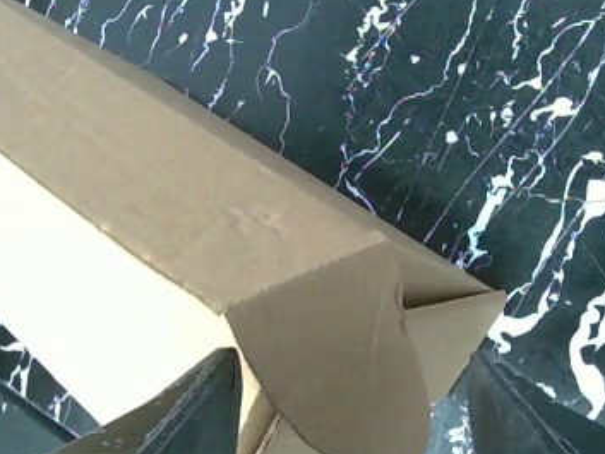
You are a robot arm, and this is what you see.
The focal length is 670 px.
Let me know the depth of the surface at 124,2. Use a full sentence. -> The estimated depth of the surface at 124,2 from the camera is 462 mm.
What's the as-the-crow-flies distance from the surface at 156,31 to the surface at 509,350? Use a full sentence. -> The 3D distance between the surface at 156,31 and the surface at 509,350 comes to 295 mm.
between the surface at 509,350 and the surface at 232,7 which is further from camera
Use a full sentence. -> In this photo, of the surface at 509,350 and the surface at 232,7, the more distant one is the surface at 232,7.
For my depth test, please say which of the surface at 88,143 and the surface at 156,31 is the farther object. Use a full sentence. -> For the surface at 88,143 versus the surface at 156,31, the deeper object is the surface at 156,31.
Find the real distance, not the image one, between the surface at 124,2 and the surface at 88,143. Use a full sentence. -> Measured point to point, the surface at 124,2 and the surface at 88,143 are 297 mm apart.
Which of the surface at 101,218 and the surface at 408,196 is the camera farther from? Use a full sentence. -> Comparing the surface at 408,196 and the surface at 101,218, the more distant object is the surface at 408,196.
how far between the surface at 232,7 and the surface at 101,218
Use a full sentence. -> distance from the surface at 232,7 to the surface at 101,218 is roughly 285 mm
